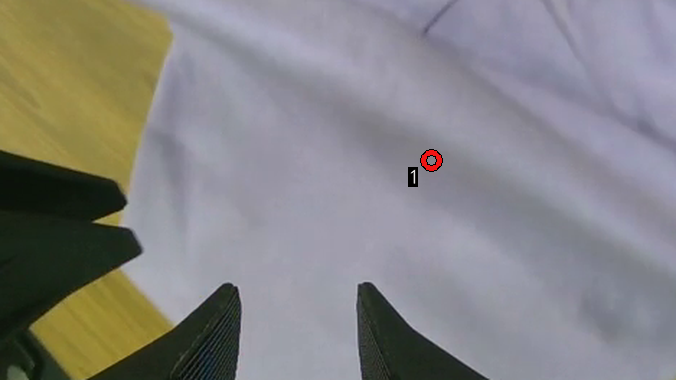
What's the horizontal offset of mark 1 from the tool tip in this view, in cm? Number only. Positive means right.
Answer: 5.0
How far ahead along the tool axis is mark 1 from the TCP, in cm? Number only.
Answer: 7.8
